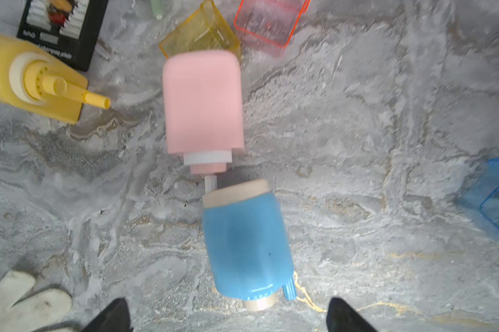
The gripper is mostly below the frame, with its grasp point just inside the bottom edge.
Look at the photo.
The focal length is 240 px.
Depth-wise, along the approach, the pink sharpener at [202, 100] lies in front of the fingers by 10.0 cm.
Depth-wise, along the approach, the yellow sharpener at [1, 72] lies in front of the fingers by 11.4 cm.
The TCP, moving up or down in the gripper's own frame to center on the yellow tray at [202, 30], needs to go 10.1 cm up.
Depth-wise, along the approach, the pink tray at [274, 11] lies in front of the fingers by 21.1 cm.
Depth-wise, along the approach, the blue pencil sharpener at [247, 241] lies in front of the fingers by 5.3 cm.
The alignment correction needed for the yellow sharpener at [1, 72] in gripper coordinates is 15.5 cm left and 7.4 cm up.
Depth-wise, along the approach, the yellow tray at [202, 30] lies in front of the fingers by 20.1 cm.
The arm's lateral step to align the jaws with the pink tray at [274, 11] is 4.3 cm right.
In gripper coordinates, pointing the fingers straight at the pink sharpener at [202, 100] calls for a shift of 1.8 cm left and 5.9 cm up.
